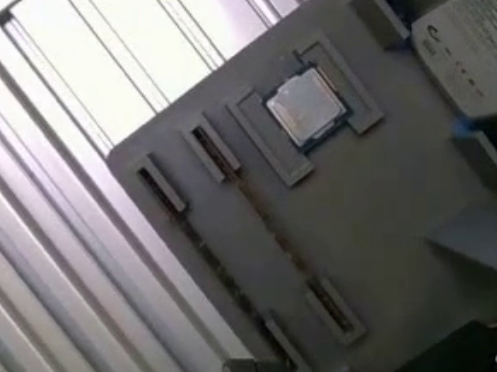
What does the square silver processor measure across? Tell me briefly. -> It measures about 0.03 m.
